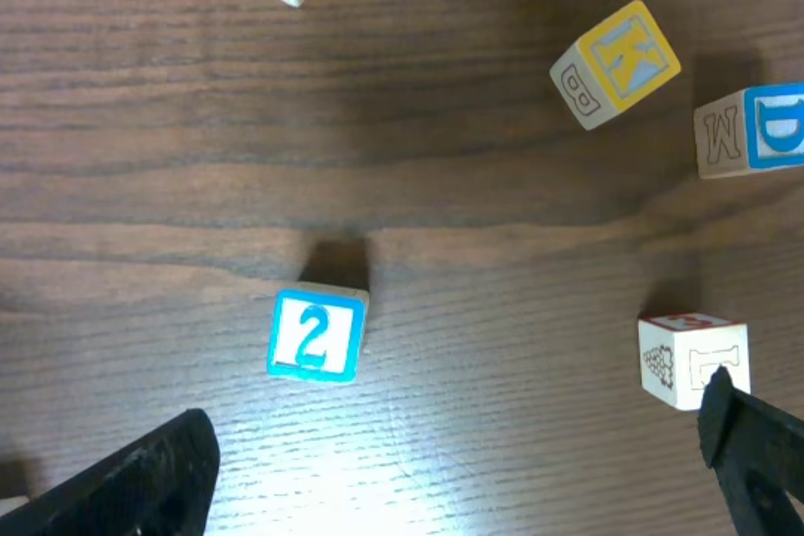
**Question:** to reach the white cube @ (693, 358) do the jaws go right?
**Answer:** Yes.

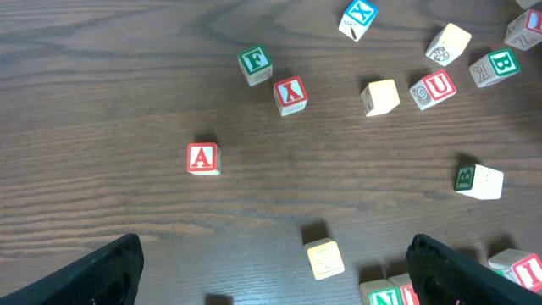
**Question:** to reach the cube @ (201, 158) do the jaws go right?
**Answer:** No.

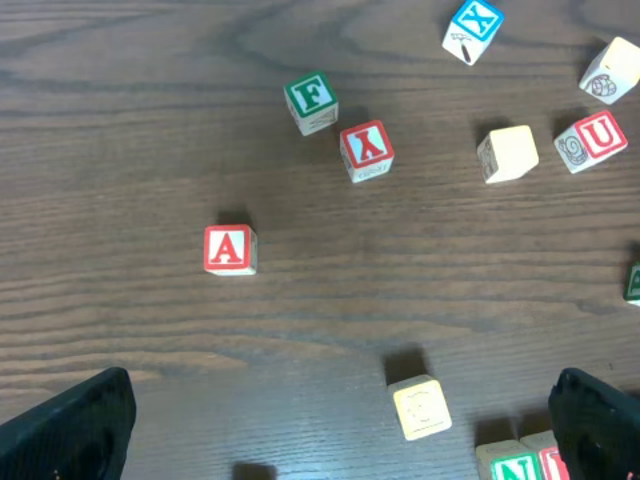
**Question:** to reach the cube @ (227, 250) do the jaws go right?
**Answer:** No.

